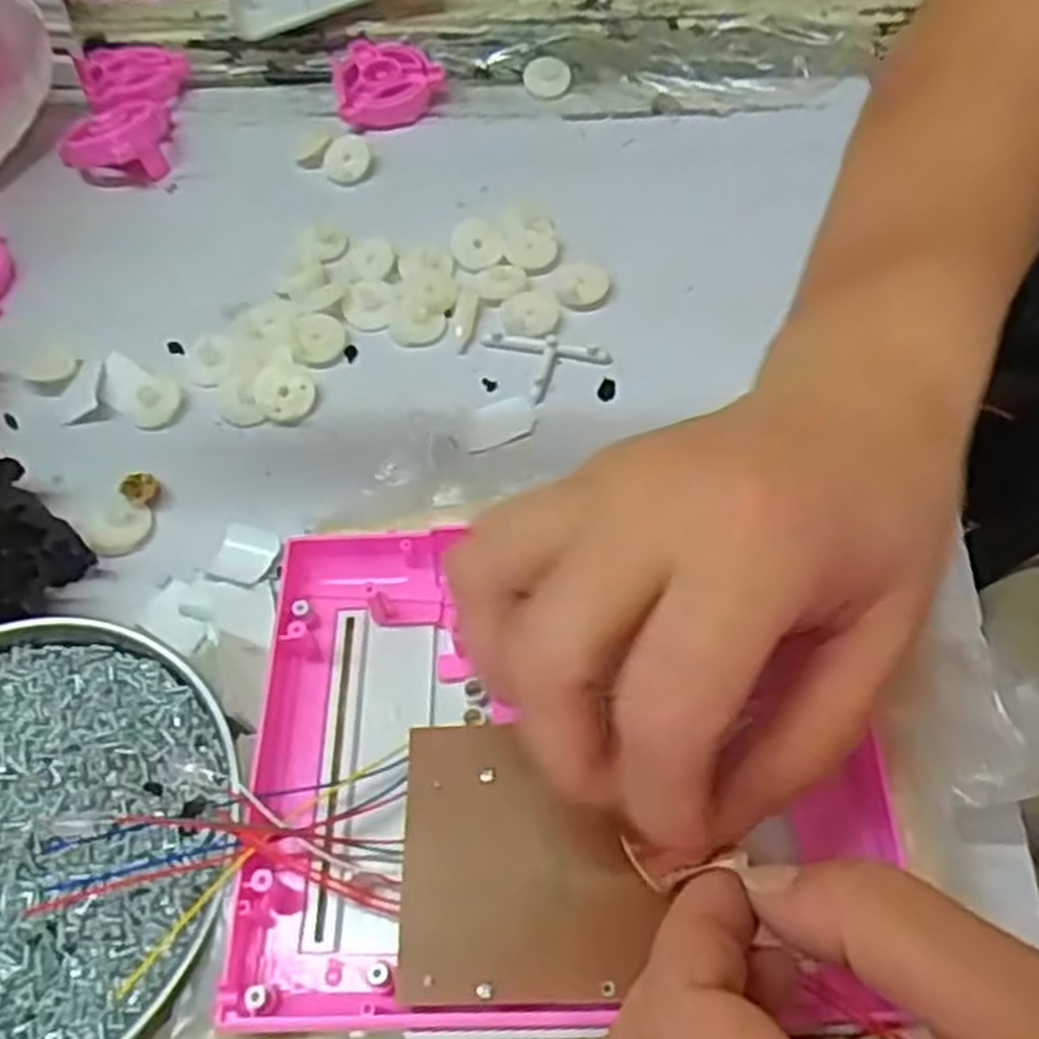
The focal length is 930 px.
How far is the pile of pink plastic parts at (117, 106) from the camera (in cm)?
46.7
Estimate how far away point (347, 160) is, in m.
0.446
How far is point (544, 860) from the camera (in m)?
0.232
